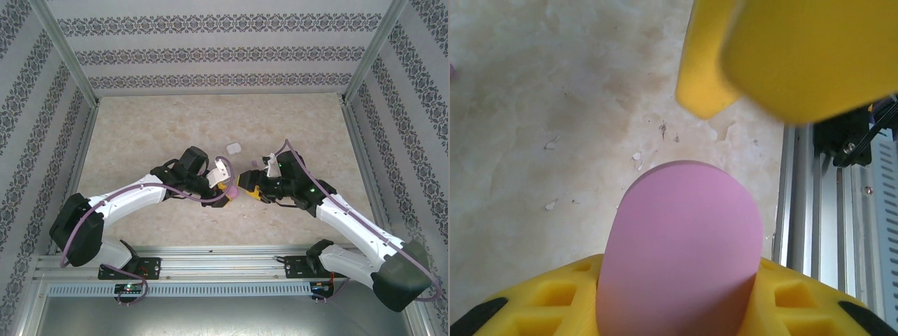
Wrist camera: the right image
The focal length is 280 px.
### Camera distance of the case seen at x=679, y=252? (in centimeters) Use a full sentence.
The case seen at x=679, y=252 appears at a camera distance of 6.8 centimeters.

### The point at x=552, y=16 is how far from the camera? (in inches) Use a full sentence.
The point at x=552, y=16 sits 11.0 inches from the camera.

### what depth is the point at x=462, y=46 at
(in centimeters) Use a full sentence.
The distance from the camera to the point at x=462, y=46 is 24.0 centimeters.

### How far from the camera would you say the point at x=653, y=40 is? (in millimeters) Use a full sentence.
Relative to the camera, the point at x=653, y=40 sits at a depth of 302 millimeters.

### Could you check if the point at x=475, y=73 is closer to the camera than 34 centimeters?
yep

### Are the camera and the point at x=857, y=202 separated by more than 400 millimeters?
nope

